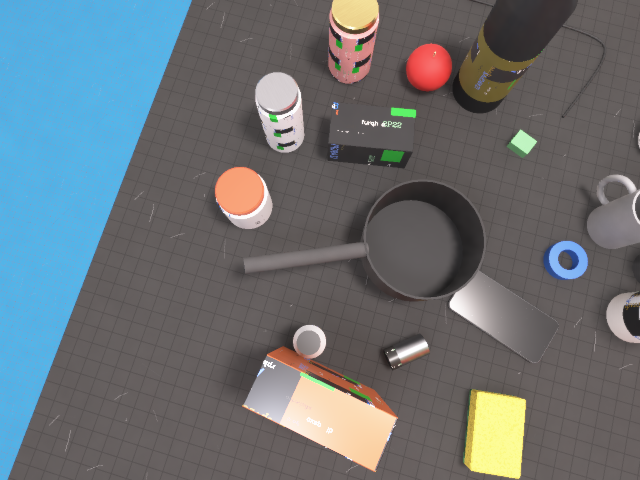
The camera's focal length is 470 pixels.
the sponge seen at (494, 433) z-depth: 658mm.
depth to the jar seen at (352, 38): 668mm.
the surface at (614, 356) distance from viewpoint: 713mm.
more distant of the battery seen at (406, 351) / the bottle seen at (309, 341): The battery.
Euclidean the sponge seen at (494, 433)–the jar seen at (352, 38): 592mm.
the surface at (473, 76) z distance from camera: 707mm.
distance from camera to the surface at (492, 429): 659mm.
